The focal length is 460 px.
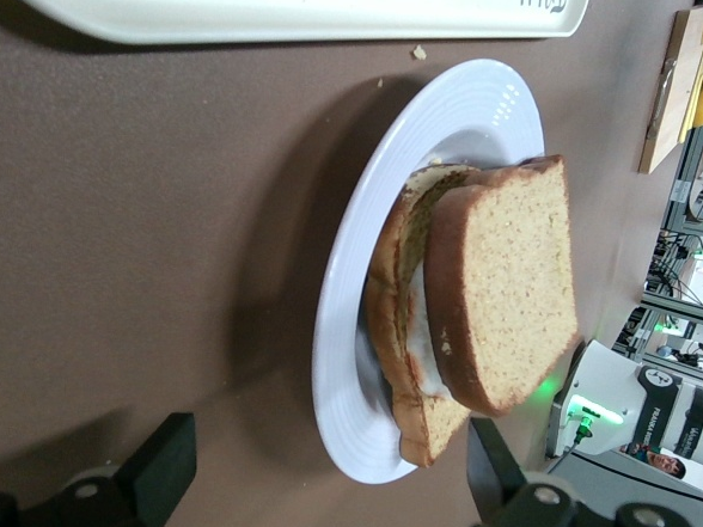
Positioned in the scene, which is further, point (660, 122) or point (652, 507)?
point (660, 122)

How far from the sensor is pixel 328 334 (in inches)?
6.70

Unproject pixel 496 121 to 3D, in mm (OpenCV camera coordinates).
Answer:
(73, -72, 232)

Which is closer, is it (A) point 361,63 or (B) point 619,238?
(A) point 361,63

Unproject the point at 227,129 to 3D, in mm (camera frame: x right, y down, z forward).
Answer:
(-41, -44, 154)

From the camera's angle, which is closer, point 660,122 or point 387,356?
point 387,356

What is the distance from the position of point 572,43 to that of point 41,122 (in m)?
0.389

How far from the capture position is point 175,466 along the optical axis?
0.136 meters

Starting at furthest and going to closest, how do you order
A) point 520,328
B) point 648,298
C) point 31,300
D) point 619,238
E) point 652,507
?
point 648,298 > point 619,238 > point 520,328 > point 31,300 > point 652,507

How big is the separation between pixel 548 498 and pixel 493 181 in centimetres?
13.8

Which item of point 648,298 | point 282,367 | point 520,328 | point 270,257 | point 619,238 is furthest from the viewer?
point 648,298

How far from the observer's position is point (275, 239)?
18.3 cm

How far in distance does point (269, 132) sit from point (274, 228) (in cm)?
3.6

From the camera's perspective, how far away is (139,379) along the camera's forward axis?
0.153m

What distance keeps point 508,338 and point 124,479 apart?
16.9 cm

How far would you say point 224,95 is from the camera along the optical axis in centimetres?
14.9

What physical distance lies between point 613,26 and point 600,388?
535 millimetres

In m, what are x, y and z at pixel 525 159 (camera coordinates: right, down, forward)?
(0.103, -0.061, 0.271)

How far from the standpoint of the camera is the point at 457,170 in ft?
0.746

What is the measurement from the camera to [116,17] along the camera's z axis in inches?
4.54

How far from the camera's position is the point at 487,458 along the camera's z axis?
0.126 meters

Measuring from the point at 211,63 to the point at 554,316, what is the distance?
0.215 metres

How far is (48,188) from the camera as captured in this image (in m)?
0.119
